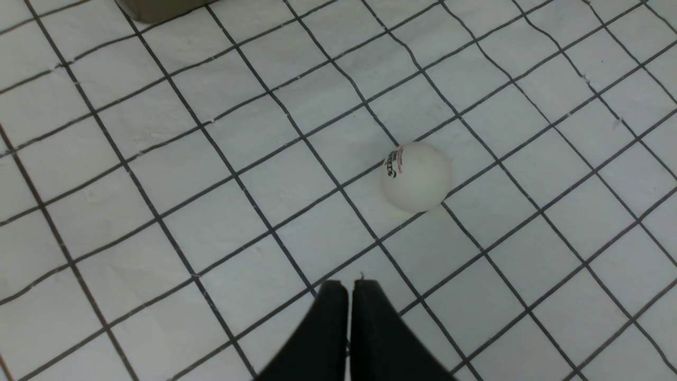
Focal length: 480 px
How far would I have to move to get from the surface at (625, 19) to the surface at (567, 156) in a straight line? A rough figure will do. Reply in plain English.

Around 137 mm, point to point.

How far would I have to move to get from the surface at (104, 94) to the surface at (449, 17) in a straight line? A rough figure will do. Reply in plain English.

Around 238 mm, point to point.

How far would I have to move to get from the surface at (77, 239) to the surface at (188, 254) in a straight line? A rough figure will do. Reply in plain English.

Around 59 mm, point to point.

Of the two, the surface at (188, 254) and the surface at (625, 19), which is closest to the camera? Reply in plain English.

Should be the surface at (188, 254).

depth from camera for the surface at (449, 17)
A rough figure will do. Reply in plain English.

Around 345 mm.

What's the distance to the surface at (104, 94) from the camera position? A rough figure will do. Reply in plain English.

I'd estimate 292 mm.

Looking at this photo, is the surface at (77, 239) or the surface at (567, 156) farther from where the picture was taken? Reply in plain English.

The surface at (567, 156) is further away.

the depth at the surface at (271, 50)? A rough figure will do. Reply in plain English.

Somewhere near 316 mm.

